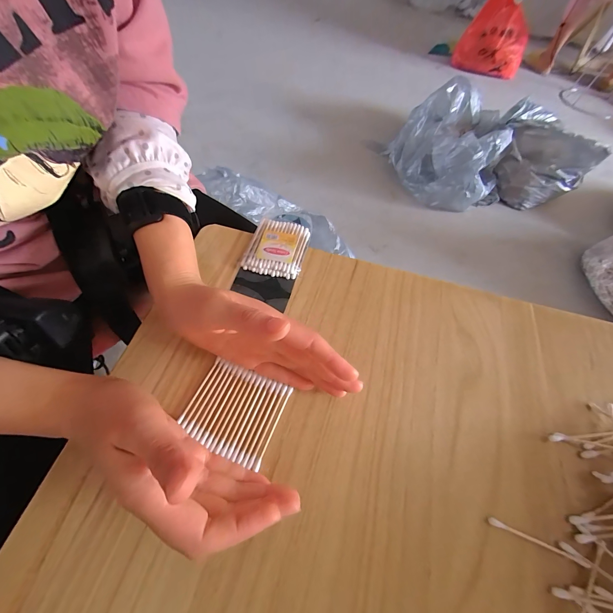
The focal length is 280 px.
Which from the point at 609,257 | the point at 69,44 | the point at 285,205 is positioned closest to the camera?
the point at 69,44

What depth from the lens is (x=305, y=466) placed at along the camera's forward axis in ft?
0.720

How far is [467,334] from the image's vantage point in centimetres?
28.6

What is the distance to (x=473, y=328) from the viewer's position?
0.289 meters

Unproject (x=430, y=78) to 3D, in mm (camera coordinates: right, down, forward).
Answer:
(775, -1422, 1752)

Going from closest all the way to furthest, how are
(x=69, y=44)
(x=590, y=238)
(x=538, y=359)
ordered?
(x=69, y=44), (x=538, y=359), (x=590, y=238)

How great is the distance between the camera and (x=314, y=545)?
0.196 metres

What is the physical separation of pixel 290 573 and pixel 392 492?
88 millimetres

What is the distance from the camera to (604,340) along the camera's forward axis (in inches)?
11.65

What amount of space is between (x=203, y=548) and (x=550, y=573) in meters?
0.236

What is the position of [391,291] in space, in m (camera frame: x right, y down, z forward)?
(0.093, -0.017, 0.309)

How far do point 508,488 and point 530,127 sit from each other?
5.168ft

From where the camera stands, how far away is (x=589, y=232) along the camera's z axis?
4.091 feet

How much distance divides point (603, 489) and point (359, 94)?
2.256 m

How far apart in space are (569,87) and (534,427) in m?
2.406

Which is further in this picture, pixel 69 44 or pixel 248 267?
pixel 248 267

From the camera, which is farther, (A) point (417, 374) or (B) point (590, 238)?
(B) point (590, 238)

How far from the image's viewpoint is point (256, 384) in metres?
0.245

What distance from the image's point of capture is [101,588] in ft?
0.583

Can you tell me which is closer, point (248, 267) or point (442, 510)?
point (442, 510)

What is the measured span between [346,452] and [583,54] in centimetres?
281.6

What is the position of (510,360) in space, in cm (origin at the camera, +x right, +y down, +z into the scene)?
(20.0, 5.3, 27.6)

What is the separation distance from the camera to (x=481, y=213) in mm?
1177
